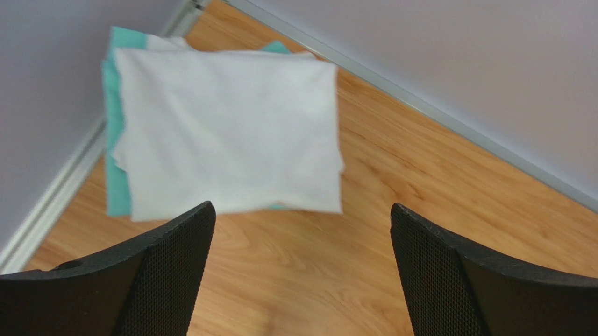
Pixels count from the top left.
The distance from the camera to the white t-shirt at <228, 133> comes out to 37 centimeters.
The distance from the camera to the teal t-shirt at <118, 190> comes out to 35 centimeters.
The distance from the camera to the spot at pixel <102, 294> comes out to 7 centimeters.
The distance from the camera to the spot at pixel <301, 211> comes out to 46 centimeters.
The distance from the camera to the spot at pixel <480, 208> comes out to 51 centimeters.
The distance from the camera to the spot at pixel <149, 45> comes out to 38 centimeters.
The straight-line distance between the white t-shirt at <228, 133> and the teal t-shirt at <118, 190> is 14 centimeters.
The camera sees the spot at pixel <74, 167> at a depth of 41 centimeters.
